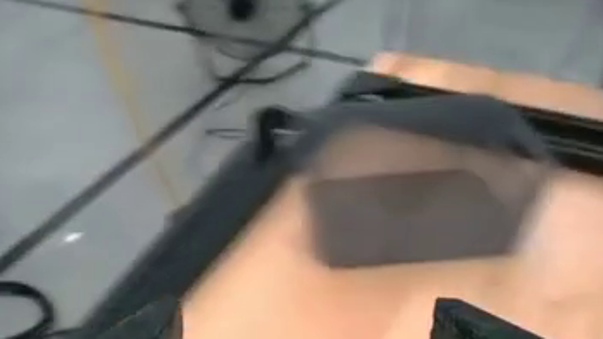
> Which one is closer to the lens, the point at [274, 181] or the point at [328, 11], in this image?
point at [274, 181]
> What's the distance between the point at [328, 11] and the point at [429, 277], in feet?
9.9
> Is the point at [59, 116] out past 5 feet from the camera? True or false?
True
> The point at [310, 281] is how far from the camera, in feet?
1.5
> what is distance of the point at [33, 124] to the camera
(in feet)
7.9
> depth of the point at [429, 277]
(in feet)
1.5
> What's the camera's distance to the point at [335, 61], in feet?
9.1
